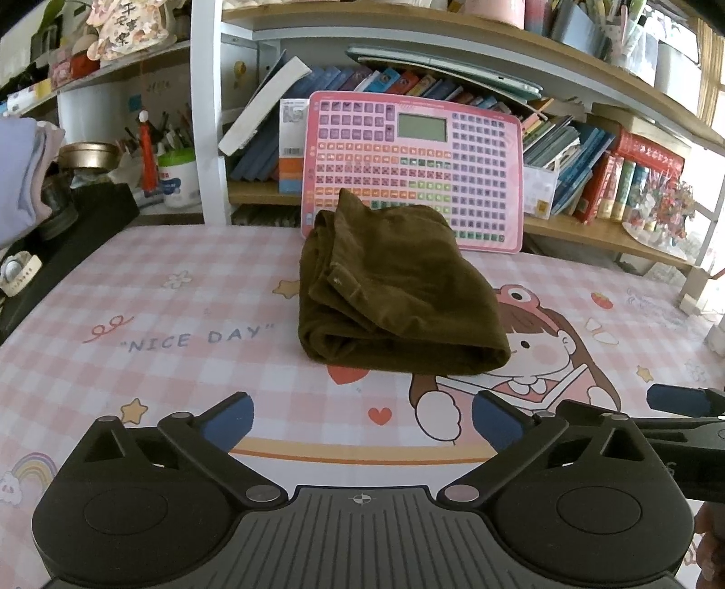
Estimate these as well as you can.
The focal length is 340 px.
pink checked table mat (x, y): (x=181, y=354)
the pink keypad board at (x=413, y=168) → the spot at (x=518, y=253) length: 19.6 centimeters
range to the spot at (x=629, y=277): 44.8 centimeters
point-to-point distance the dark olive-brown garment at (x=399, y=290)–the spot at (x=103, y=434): 23.3 centimeters
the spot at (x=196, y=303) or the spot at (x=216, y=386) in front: the spot at (x=216, y=386)
